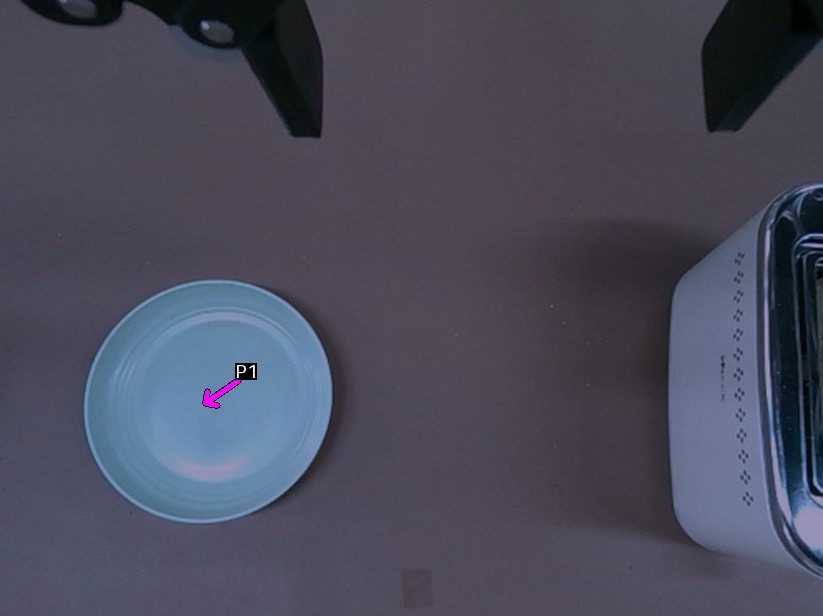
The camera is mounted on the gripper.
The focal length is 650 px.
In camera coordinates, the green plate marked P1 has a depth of 21 in.
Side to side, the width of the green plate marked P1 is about 8 in.
